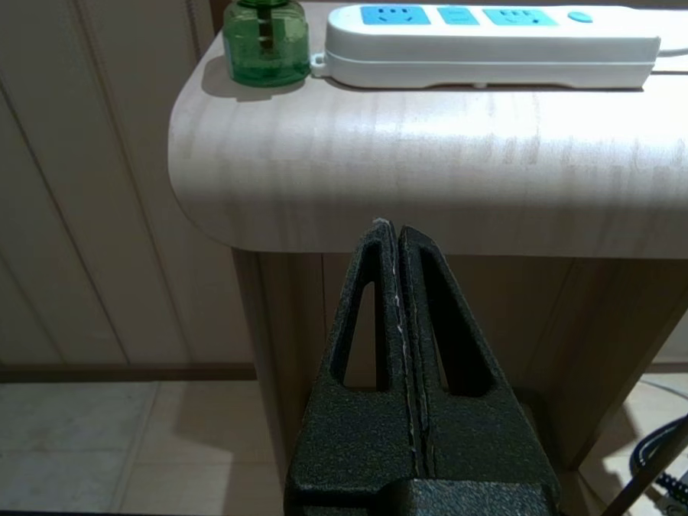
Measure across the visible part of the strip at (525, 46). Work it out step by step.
Physical size ≈ 16.8 cm
Edge pixels: (325, 46), (660, 46)
Apparent size = 660 - 325 = 335 px
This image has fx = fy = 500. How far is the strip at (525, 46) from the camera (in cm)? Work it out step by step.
Depth = focal length × physical size / apparent size = 500 × 16.8 / 335 = 25.1 cm
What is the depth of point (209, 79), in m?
0.27
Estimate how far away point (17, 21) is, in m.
0.58
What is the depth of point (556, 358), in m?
0.88
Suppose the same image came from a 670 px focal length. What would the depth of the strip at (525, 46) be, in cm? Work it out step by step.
Depth = focal length × physical size / apparent size = 670 × 16.8 / 335 = 33.6 cm
